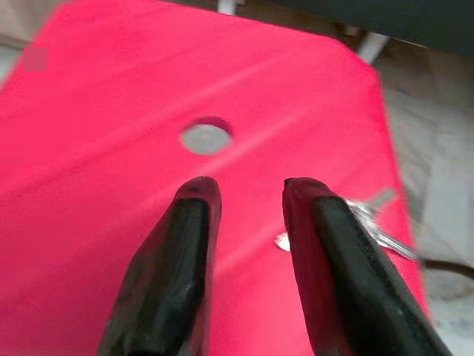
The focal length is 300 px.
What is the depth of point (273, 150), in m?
0.200
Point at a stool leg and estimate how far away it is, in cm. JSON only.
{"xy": [374, 41], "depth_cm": 77.6}
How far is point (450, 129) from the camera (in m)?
0.864
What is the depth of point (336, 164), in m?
0.202
